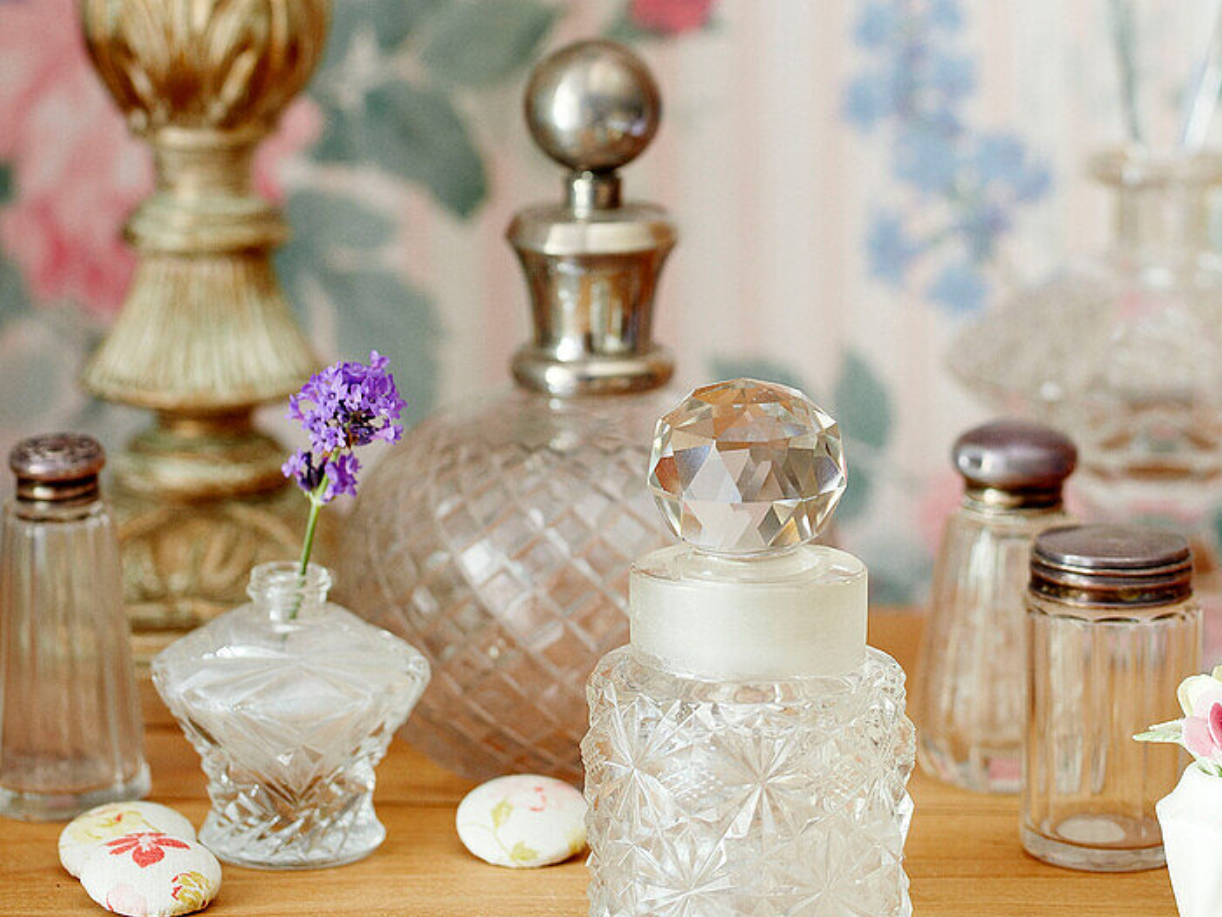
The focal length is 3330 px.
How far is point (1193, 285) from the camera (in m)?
0.83
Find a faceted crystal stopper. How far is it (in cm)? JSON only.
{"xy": [1170, 42], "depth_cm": 95.9}
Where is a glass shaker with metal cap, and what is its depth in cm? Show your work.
Location: (985, 605)
Edge pixels: (959, 785), (1016, 420)
Size in pixels = √((1016 − 959)² + (785 − 420)²) = 369 px
Real size ≈ 8.4 cm
Depth = focal length × real size ÷ size in pixels = 3330 × 8.4 ÷ 369 = 75.8 cm
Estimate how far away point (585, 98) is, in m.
0.76
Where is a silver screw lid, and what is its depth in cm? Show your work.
Location: (592, 227)
Edge pixels: (592, 41), (592, 390)
Size in pixels = 390 − 41 = 349 px
Real size ≈ 7.9 cm
Depth = focal length × real size ÷ size in pixels = 3330 × 7.9 ÷ 349 = 75.4 cm
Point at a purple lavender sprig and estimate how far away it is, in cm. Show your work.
Location: (341, 432)
Edge pixels: (301, 577), (374, 350)
Size in pixels = √((374 − 301)² + (577 − 350)²) = 238 px
Real size ≈ 5.0 cm
Depth = focal length × real size ÷ size in pixels = 3330 × 5.0 ÷ 238 = 70.0 cm
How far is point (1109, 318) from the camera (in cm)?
82.2
